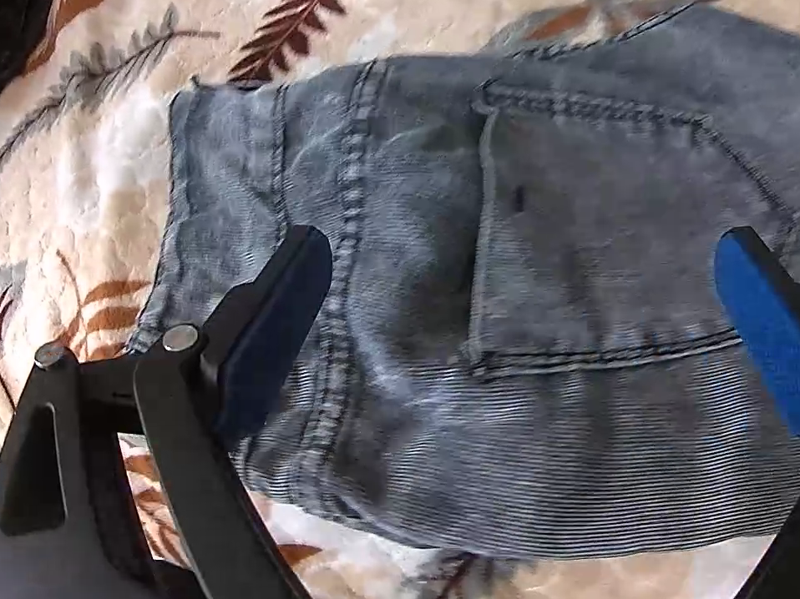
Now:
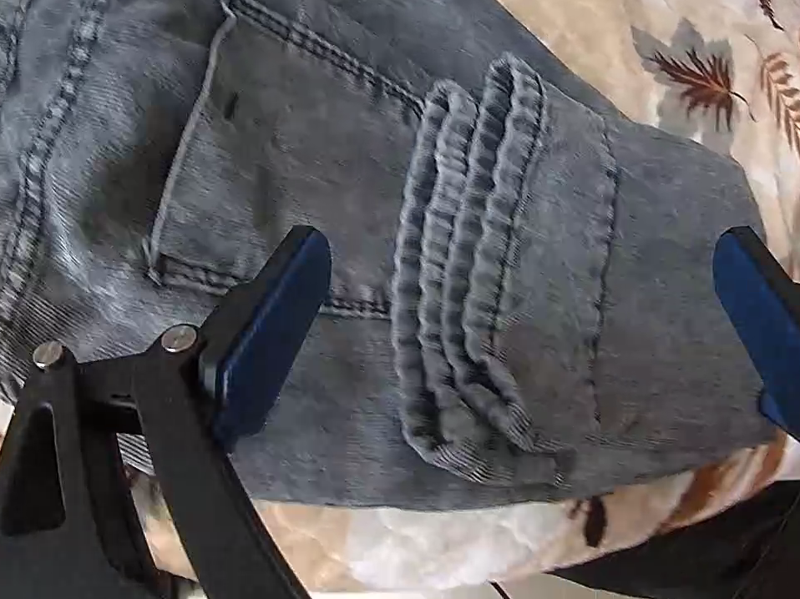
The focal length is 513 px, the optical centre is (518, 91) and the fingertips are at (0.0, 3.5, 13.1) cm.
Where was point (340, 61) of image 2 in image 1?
[611, 112]
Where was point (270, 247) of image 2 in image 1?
[589, 316]
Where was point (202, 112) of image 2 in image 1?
[493, 214]
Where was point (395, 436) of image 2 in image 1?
[741, 463]
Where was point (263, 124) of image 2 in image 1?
[554, 206]
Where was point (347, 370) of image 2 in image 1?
[686, 412]
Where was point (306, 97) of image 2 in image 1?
[588, 164]
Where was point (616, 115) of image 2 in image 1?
out of view
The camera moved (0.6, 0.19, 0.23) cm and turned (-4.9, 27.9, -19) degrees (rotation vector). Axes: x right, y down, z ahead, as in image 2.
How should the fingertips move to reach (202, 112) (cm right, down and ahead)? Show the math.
Same point in image 1: (493, 214)
Lens distortion: too large to triangulate
Depth ≈ 14.0 cm
Right of the camera ≈ -10.0 cm
Down from the camera ≈ 0.7 cm
Offset = (right, down, depth) − fingertips = (-10.0, 0.7, 14.0) − (0.0, 3.5, 13.1) = (-10.0, -2.8, 0.9) cm
Would the fingertips close on that exact spot? no
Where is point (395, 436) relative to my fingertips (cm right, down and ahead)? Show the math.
Same point in image 1: (741, 463)
Lens distortion: too large to triangulate
Depth ≈ 13.1 cm
Right of the camera ≈ -3.9 cm
Down from the camera ≈ 10.9 cm
Offset = (right, down, depth) − fingertips = (-3.9, 10.9, 13.1) − (0.0, 3.5, 13.1) = (-3.9, 7.4, 0.0) cm
Would the fingertips close on that exact spot? no
